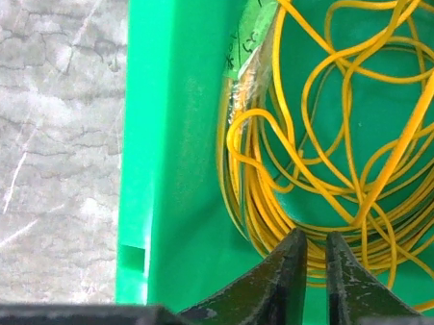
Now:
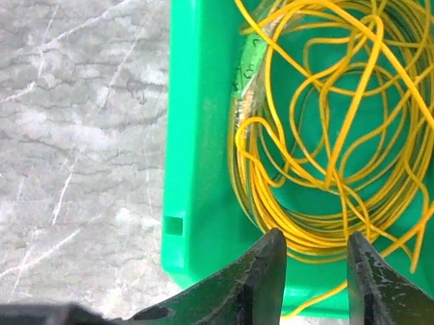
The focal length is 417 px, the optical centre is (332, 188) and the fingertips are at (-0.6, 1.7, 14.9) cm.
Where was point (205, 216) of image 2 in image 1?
[185, 224]
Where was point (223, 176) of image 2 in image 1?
[210, 178]
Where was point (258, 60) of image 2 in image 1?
[264, 26]
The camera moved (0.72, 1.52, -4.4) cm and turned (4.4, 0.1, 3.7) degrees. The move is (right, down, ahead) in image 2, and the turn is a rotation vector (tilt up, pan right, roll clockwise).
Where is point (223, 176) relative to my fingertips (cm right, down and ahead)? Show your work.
Same point in image 1: (210, 178)
Lens distortion: small
Without the rotation = (210, 178) rotated by (-4.4, -0.1, -3.7) degrees = (210, 218)
Disparity in y = 218 − 176 = 42 px
Pixels from centre = 218 − 188 = 30 px
Depth = (focal length × move down − pixels from centre × move ahead) / disparity = (417 × 1.52 − 30 × (-4.4)) / 42 = (633.84 − (-132)) / 42 = 765.84 / 42 = 18.2 cm
Right of the camera = (x − centre x) × depth / focal length = (223 − 332) × 18.2 / 417 = -4.8 cm
Down from the camera = (y − centre y) × depth / focal length = (176 − 188) × 18.2 / 417 = -0.5 cm
Offset = (right, down, depth) − fingertips = (-4.8, -0.5, 18.2) − (-0.6, 1.7, 14.9) = (-4.2, -2.2, 3.3) cm
Is that point where the fingertips would close? no
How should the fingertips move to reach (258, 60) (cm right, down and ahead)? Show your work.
Same point in image 1: (264, 26)
Lens distortion: small
Without the rotation = (264, 26) rotated by (-4.4, -0.1, -3.7) degrees = (256, 66)
Disparity in y = 66 − 60 = 6 px, too small to triangulate
Estimated depth ≈ 16.3 cm
Right of the camera = (x − centre x) × depth / focal length = (258 − 332) × 16.3 / 417 = -2.9 cm
Down from the camera = (y − centre y) × depth / focal length = (60 − 188) × 16.3 / 417 = -5.0 cm
Offset = (right, down, depth) − fingertips = (-2.9, -5.0, 16.3) − (-0.6, 1.7, 14.9) = (-2.3, -6.7, 1.4) cm
Is that point where the fingertips would close? no
